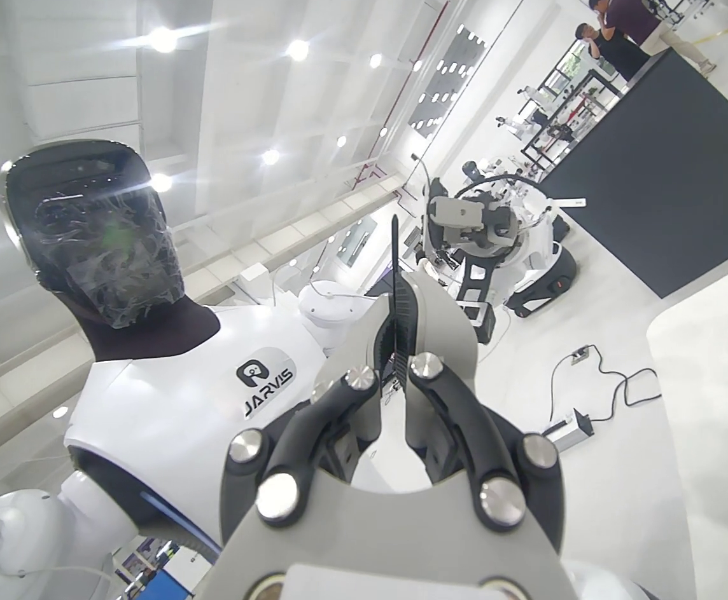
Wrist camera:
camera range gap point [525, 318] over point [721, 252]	1.737 metres.
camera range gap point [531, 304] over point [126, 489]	2.501 metres.
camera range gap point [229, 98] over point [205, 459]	3.435 metres.
